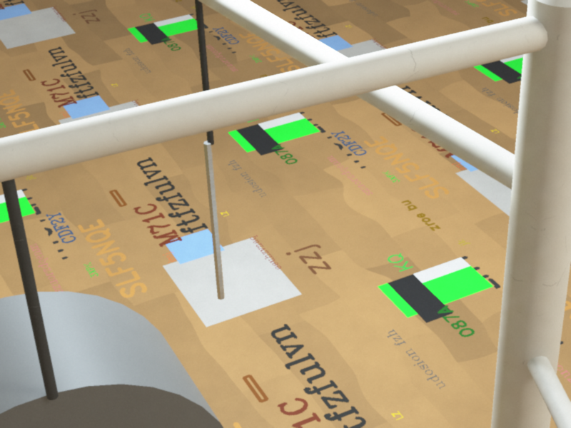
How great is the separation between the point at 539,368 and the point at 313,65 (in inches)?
5.09

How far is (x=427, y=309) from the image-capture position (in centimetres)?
61.1

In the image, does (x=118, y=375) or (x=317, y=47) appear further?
(x=317, y=47)

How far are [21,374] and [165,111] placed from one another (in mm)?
89

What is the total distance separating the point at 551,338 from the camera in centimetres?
36.5

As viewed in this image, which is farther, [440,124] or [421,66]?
[440,124]

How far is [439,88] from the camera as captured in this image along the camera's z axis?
82.7 centimetres

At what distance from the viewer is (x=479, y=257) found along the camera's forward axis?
649 mm

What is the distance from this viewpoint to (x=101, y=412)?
31.0 centimetres

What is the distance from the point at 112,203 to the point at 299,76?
448mm

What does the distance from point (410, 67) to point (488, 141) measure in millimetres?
73

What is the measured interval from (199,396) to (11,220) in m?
0.097

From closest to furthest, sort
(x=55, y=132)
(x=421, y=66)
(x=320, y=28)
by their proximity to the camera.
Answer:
(x=55, y=132) → (x=421, y=66) → (x=320, y=28)

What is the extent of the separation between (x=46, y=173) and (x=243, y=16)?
1.206 ft

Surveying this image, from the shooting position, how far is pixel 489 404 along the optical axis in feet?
1.797

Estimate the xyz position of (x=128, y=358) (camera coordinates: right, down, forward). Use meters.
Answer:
(-0.045, 0.042, 0.322)

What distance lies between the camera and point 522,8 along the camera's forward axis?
37.12 inches

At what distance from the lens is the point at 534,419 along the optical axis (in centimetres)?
38.4

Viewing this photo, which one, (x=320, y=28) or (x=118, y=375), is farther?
(x=320, y=28)

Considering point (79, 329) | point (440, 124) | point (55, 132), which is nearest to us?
point (55, 132)

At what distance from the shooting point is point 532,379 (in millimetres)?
373

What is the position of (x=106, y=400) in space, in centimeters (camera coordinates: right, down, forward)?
(-4.9, 5.2, 30.8)

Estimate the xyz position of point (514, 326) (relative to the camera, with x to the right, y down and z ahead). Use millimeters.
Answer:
(75, 37, 364)
